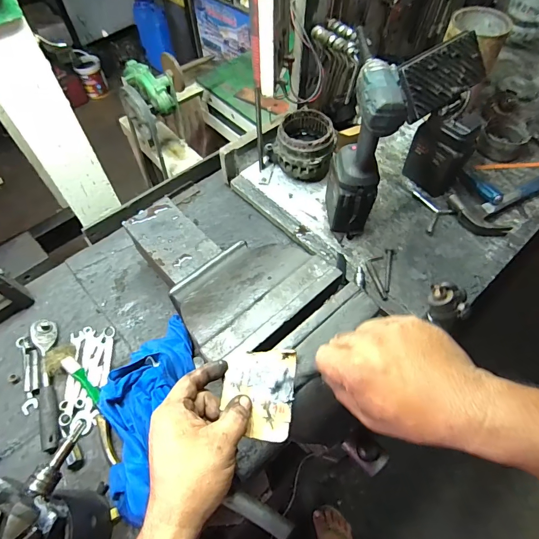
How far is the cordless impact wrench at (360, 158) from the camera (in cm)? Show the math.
Edges: (385, 61), (349, 238)
Actual size across the view ≈ 33.9 cm
Apparent size = √((385 − 349)² + (238 − 61)²) = 181 px
Focal length ≈ 370 px
Depth = focal length × actual size / apparent size = 370 × 33.9 / 181 = 69.3 cm
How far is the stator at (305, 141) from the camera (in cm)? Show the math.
Edges: (325, 114), (286, 174)
Actual size across the view ≈ 16.9 cm
Apparent size = √((325 − 286)² + (174 − 114)²) = 72 px
Depth = focal length × actual size / apparent size = 370 × 16.9 / 72 = 86.8 cm
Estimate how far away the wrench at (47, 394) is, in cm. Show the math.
Edges: (43, 319), (46, 452)
Actual size across the view ≈ 24.0 cm
Apparent size = √((46 − 43)² + (452 − 319)²) = 133 px
Depth = focal length × actual size / apparent size = 370 × 24.0 / 133 = 66.8 cm
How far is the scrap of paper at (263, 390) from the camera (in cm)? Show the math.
Edges: (271, 349), (271, 442)
Actual size across the view ≈ 9.9 cm
Apparent size = 442 − 349 = 93 px
Depth = focal length × actual size / apparent size = 370 × 9.9 / 93 = 39.4 cm
